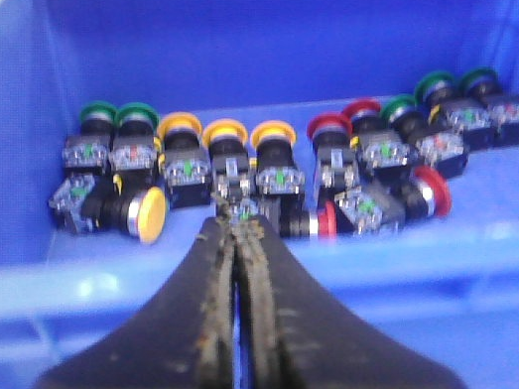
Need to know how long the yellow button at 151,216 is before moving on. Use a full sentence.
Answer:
End to end, the yellow button at 151,216 spans about 0.038 m.
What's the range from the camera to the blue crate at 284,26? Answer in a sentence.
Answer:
The distance from the camera to the blue crate at 284,26 comes out to 0.424 m.
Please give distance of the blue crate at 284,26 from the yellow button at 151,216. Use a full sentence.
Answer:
The vector from the blue crate at 284,26 to the yellow button at 151,216 has a length of 0.202 m.
